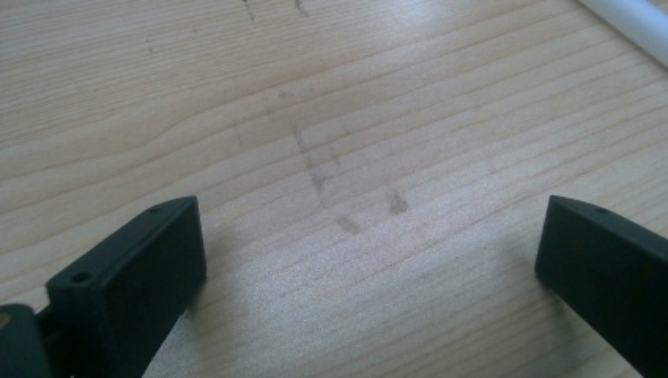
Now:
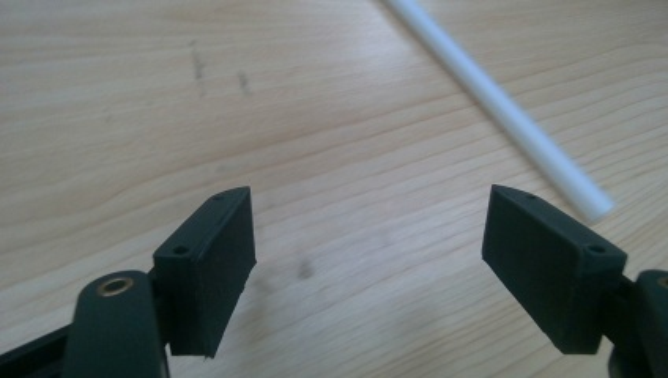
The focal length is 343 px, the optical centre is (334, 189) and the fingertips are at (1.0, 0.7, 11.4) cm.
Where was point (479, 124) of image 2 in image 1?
[588, 29]
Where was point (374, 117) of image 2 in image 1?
[455, 30]
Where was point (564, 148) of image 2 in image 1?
out of view
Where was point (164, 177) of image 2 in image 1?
[219, 107]
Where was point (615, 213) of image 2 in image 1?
out of view
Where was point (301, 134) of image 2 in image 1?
[372, 53]
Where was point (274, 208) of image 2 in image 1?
[352, 135]
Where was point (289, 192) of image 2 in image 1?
[366, 117]
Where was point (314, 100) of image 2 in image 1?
[381, 15]
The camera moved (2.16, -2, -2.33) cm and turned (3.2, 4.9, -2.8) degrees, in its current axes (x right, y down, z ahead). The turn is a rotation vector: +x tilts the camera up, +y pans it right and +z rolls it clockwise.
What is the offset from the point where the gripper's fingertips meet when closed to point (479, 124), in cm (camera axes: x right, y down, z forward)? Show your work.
In image 1: (588, 29)
Lens distortion: small
With the camera's turn undone = (588, 29) rotated by (-3.2, -4.9, 2.8) degrees = (547, 71)
Parallax in x = 547 - 479 = 68 px
Pixels from centre = 547 - 334 = 213 px
Depth = (focal length × move right - pixels from centre × move ahead) / parallax = (343 × 2.16 - 213 × (-2.33)) / 68 = (740.88 - (-496.29)) / 68 = 1237.17 / 68 = 18.2 cm
Right of the camera = (x - centre x) × depth / focal length = (479 - 334) × 18.2 / 343 = 7.7 cm
Down from the camera = (y - centre y) × depth / focal length = (124 - 189) × 18.2 / 343 = -3.4 cm
From the fingertips = (right, down, depth) - fingertips = (7.7, -3.4, 18.2) - (1.0, 0.7, 11.4) = (6.7, -4.1, 6.8) cm
If I closed now, would that point be between the fingertips? no
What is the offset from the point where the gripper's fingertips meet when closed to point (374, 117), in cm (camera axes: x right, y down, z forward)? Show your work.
In image 1: (455, 30)
Lens distortion: small
With the camera's turn undone = (455, 30) rotated by (-3.2, -4.9, 2.8) degrees = (427, 62)
Parallax in y = 62 - 117 = -55 px
Pixels from centre = 62 - 189 = -127 px
Depth = (focal length × move down - pixels from centre × move ahead) / parallax = (343 × (-2) - (-127) × (-2.33)) / (-55) = (-686 - 295.91) / (-55) = -981.91 / (-55) = 17.9 cm
Right of the camera = (x - centre x) × depth / focal length = (374 - 334) × 17.9 / 343 = 2.1 cm
Down from the camera = (y - centre y) × depth / focal length = (117 - 189) × 17.9 / 343 = -3.8 cm
From the fingertips = (right, down, depth) - fingertips = (2.1, -3.8, 17.9) - (1.0, 0.7, 11.4) = (1.1, -4.5, 6.5) cm
If I closed now, would that point be between the fingertips? no
